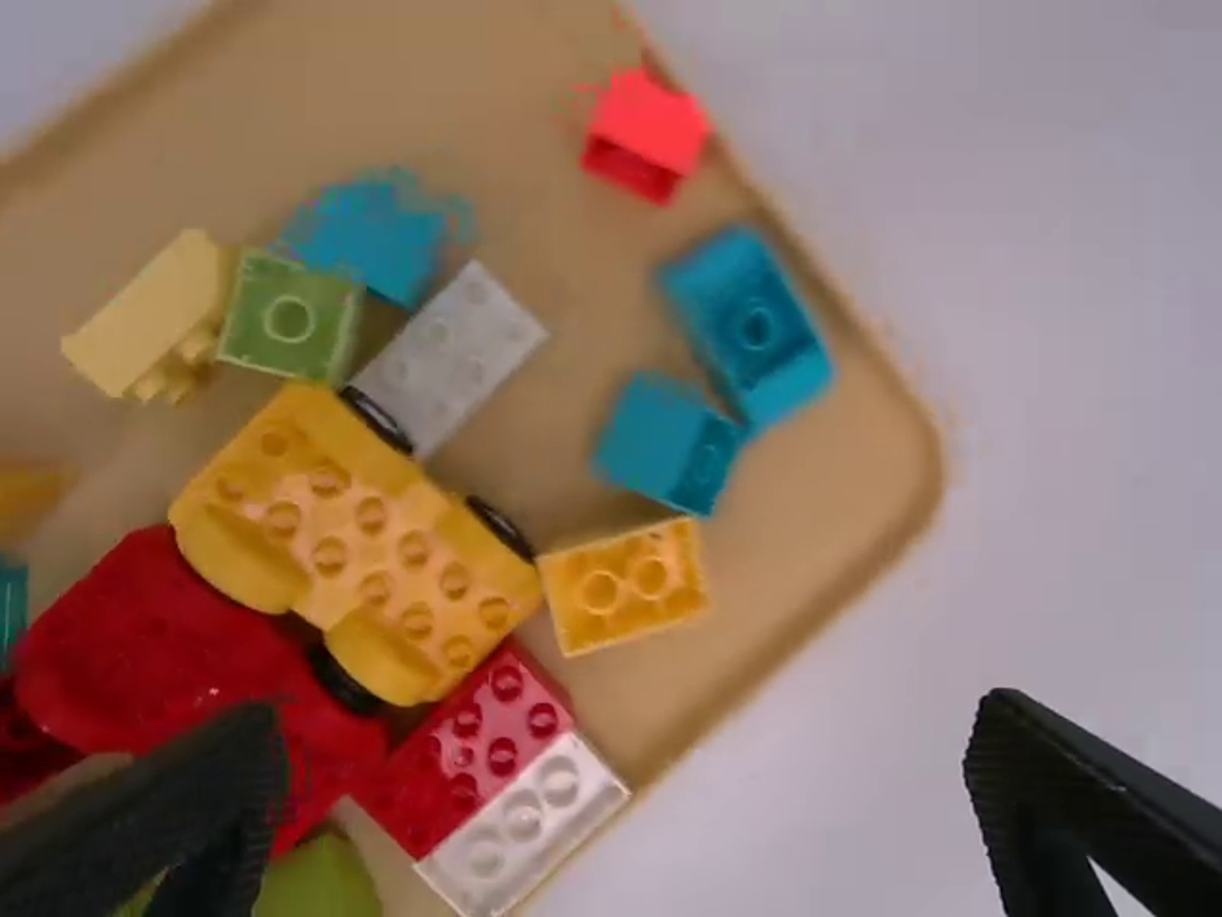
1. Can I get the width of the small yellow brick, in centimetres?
3.2
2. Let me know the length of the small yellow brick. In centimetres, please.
4.8
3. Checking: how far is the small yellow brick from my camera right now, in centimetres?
23.0
